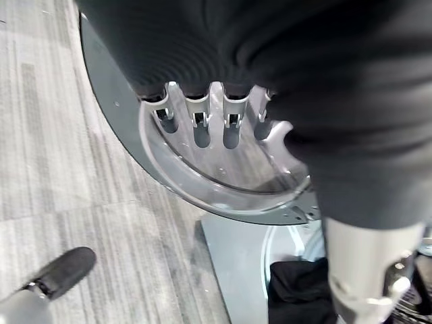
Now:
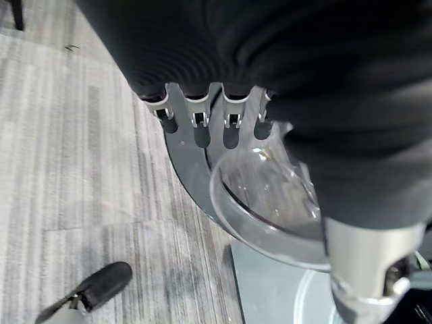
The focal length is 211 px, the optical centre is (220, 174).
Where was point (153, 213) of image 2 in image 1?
[113, 195]
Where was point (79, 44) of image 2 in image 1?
[5, 19]
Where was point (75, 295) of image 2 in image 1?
[32, 283]
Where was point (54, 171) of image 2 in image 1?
out of view
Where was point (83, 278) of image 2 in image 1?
[40, 267]
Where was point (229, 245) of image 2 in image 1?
[199, 220]
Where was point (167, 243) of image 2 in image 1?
[132, 224]
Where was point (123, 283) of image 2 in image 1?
[87, 268]
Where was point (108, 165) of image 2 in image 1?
[54, 149]
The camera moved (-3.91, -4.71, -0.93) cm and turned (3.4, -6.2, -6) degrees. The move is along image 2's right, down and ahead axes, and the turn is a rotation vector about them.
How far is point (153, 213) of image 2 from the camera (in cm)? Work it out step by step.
In image 1: (113, 195)
Lens distortion: small
With the camera's turn undone = (113, 195) rotated by (-3.4, 6.2, 6) degrees = (138, 197)
Parallax in y = 197 − 213 = -16 px
Pixels from centre = 197 − 174 = 23 px
Depth = (focal length × move down − pixels from centre × move ahead) ÷ parallax = (211 × (-4.71) − 23 × (-0.93)) ÷ (-16) = (-993.81 − (-21.39)) ÷ (-16) = -972.42 ÷ (-16) = 60.8 cm
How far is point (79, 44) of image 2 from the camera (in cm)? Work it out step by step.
In image 1: (5, 19)
Lens distortion: too large to triangulate
Depth by eye ≈ 71.5 cm
